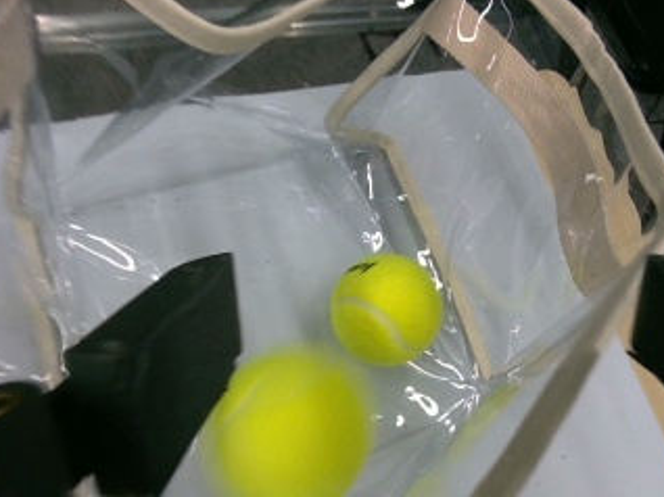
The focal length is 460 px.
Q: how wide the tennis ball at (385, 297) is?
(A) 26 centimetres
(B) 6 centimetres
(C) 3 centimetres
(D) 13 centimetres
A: B
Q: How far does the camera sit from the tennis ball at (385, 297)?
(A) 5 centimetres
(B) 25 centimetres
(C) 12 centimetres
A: B
